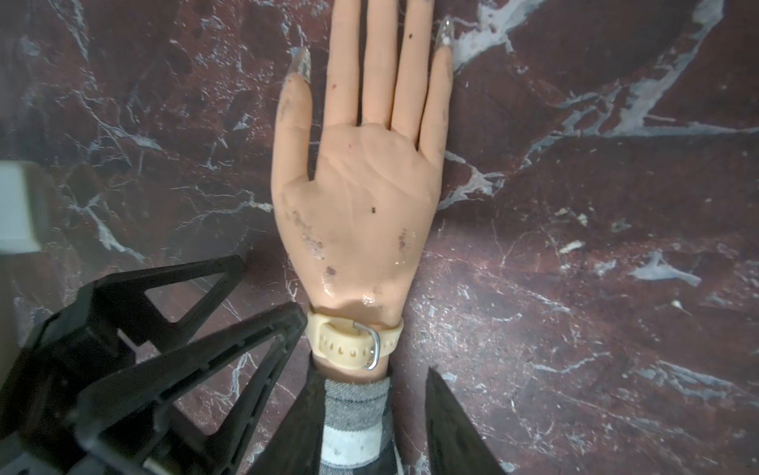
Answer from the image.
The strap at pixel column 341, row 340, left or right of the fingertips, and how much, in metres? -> Left 0.017 m
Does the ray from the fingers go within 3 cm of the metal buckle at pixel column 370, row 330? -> Yes
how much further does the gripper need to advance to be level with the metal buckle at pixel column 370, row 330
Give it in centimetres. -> 3.9 cm
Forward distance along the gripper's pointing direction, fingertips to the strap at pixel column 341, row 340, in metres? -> 0.035 m
